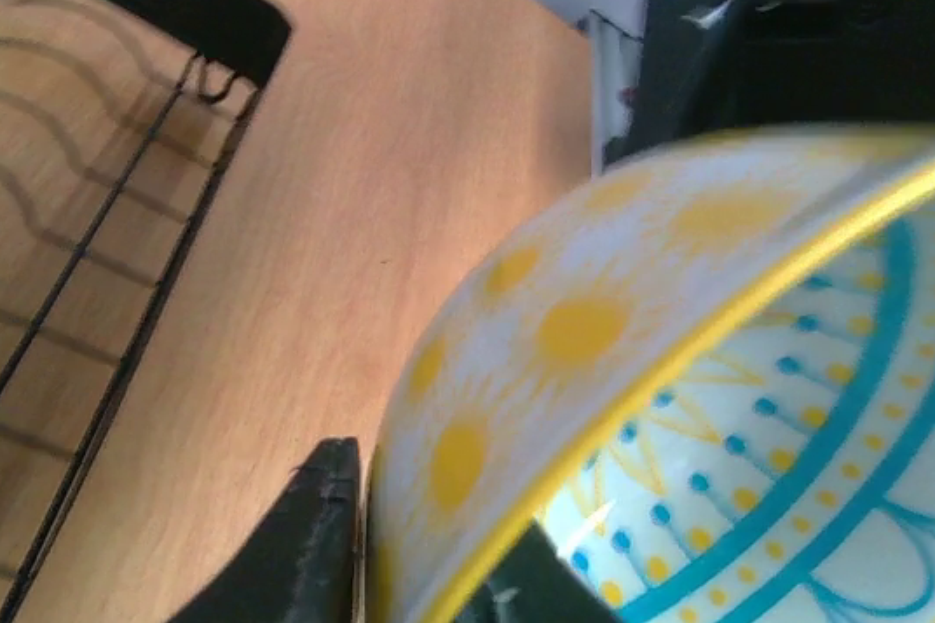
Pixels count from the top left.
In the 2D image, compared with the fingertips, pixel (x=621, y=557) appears lower.
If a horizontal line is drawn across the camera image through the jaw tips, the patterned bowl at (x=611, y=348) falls above it.
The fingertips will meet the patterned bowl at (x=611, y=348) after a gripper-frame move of 1.8 centimetres to the right, 3.9 centimetres up and 2.5 centimetres back.
